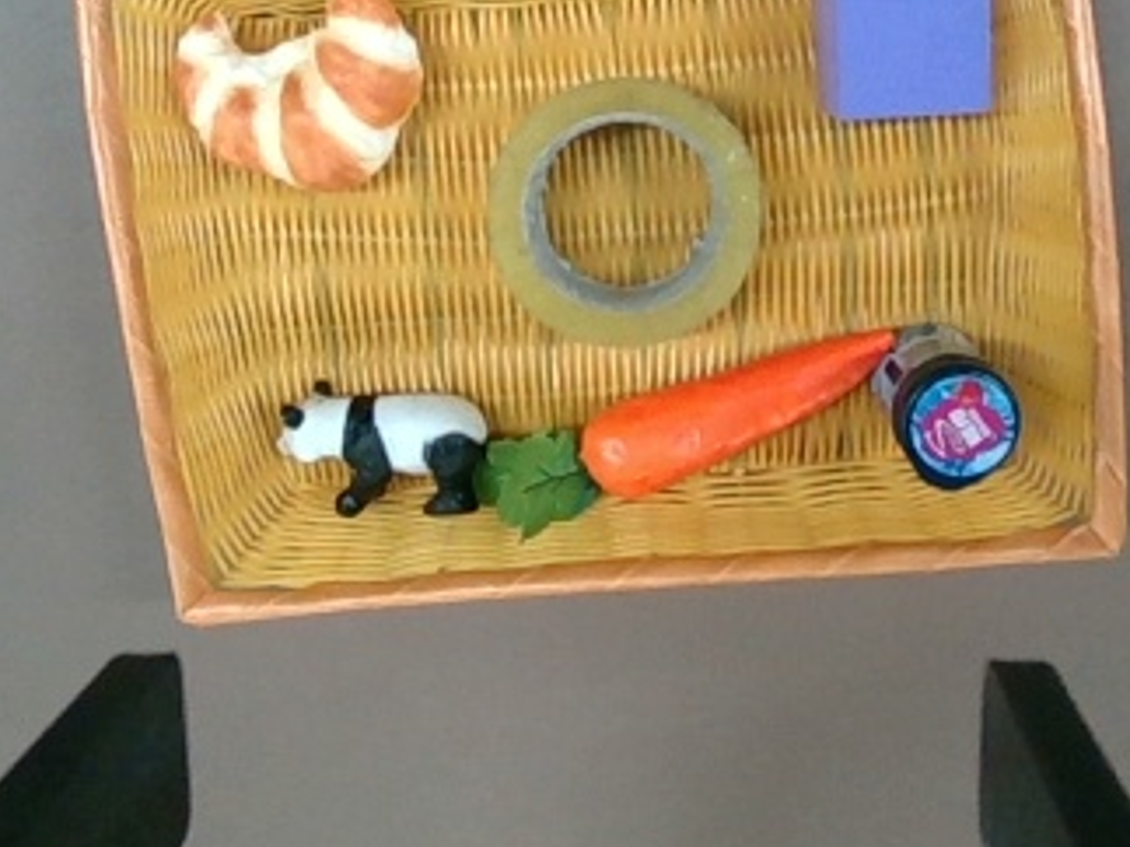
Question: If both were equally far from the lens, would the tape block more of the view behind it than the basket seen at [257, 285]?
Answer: no

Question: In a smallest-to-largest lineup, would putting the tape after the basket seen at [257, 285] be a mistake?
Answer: yes

